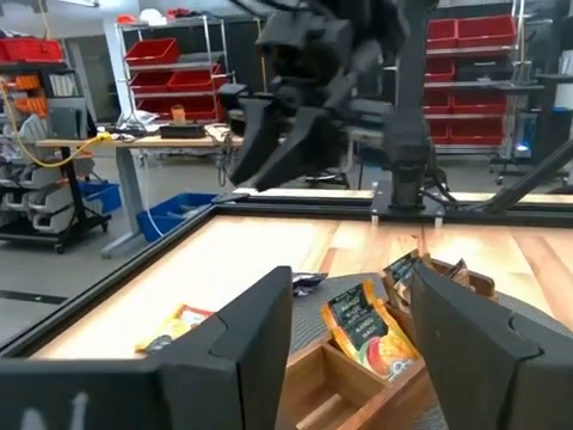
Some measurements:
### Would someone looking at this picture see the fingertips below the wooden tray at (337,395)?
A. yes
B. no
B

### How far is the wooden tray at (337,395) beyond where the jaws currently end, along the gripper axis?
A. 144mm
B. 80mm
A

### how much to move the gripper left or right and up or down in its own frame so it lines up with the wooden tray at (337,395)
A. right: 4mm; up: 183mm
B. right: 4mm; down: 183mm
B

